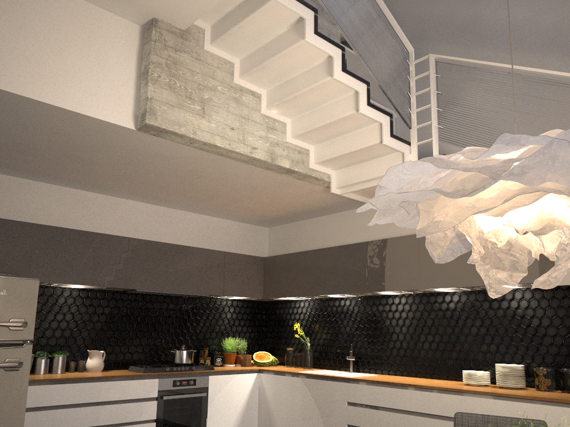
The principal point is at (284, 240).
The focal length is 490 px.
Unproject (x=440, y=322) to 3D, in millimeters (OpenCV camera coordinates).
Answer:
(1489, 787, 4716)

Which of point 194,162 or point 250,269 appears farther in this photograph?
point 250,269

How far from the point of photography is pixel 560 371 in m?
3.76

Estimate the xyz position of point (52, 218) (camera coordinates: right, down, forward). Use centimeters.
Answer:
(-231, -22, 490)

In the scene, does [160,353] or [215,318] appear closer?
[160,353]

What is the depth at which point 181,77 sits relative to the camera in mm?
3669

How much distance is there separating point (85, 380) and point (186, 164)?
6.93ft

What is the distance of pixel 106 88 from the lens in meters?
3.45

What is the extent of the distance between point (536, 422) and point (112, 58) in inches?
136

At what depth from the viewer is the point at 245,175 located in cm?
457

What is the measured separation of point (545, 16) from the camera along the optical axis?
14.4ft

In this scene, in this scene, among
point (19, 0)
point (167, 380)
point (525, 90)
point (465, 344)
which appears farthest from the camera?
point (167, 380)

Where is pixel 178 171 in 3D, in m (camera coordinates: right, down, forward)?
(-0.97, -0.63, 4.48)

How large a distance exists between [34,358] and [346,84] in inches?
144

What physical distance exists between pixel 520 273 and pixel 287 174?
2833 millimetres

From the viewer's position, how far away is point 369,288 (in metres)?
4.97

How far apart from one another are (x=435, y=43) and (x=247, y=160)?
2612mm

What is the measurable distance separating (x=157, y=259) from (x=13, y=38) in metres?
2.63

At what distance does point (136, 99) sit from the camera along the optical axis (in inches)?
142

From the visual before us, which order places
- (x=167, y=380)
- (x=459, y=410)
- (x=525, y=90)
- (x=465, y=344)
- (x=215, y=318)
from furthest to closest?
(x=215, y=318) → (x=167, y=380) → (x=465, y=344) → (x=459, y=410) → (x=525, y=90)

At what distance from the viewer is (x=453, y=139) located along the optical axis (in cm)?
384

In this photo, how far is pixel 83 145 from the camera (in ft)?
12.8
